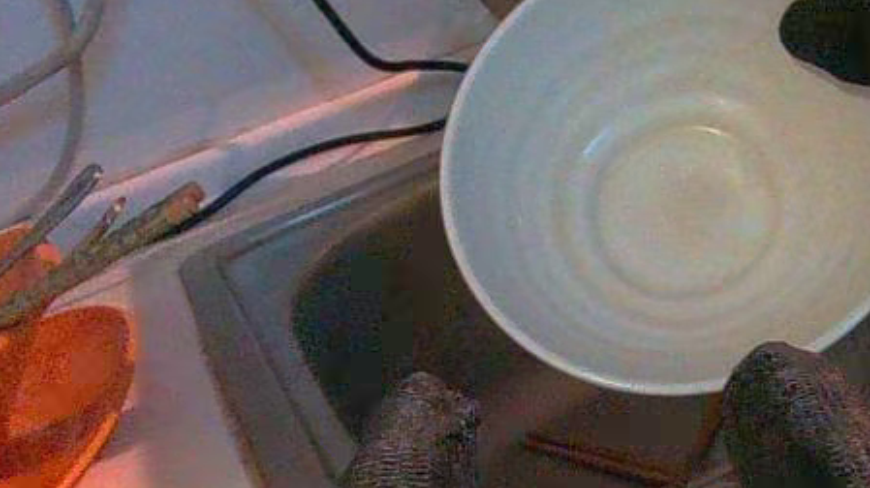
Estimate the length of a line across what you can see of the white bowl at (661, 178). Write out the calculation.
True span ≈ 14.1 cm
Opposite edges: (469, 286), (834, 81)
Span in the image = √((834 - 469)² + (286 - 81)²) = 419 px
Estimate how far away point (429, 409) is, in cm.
9.1
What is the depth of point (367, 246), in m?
0.432
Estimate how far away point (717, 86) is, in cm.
28.9
